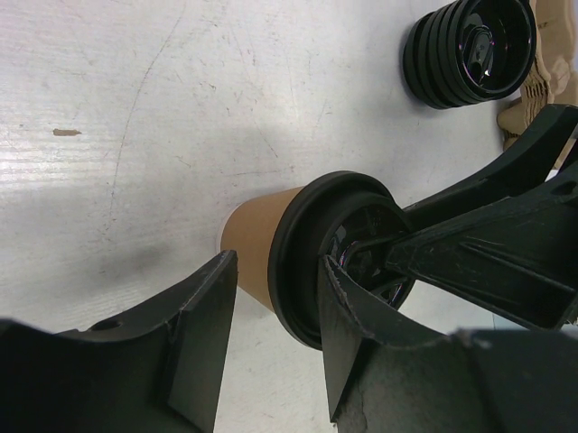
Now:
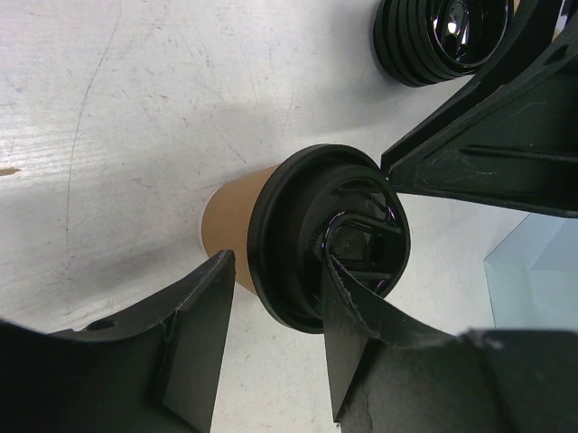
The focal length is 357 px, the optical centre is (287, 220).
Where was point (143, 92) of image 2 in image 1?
[194, 79]
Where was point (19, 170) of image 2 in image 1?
[80, 132]
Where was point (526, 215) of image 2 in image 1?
hidden
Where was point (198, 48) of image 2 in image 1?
[247, 47]
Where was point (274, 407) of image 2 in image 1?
[277, 398]
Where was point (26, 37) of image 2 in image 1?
[104, 19]
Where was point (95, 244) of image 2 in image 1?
[135, 210]
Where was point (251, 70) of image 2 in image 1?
[291, 74]
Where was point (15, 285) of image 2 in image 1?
[61, 237]
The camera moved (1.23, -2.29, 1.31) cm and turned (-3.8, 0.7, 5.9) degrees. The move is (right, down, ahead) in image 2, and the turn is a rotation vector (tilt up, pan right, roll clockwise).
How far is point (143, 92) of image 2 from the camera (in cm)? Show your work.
Match in image 1: (194, 79)
Lens distortion: small
With the camera's turn undone = (194, 79) rotated by (3.8, -0.7, -5.9) degrees = (171, 61)
Disparity in y = 61 − 92 = -31 px
Pixels from centre = 61 − 220 = -159 px
Depth = (focal length × move down − pixels from centre × move ahead) ÷ disparity = (357 × (-2.29) − (-159) × 1.31) ÷ (-31) = (-817.53 − (-208.29)) ÷ (-31) = -609.24 ÷ (-31) = 19.7 cm
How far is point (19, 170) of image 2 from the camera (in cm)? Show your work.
Match in image 1: (80, 132)
Lens distortion: small
With the camera's turn undone = (80, 132) rotated by (3.8, -0.7, -5.9) degrees = (61, 128)
Disparity in x = 61 − 19 = 42 px
Pixels from centre = 61 − 287 = -226 px
Depth = (focal length × move right − pixels from centre × move ahead) ÷ disparity = (357 × 1.23 − (-226) × 1.31) ÷ 42 = (439.11 − (-296.06)) ÷ 42 = 735.17 ÷ 42 = 17.5 cm
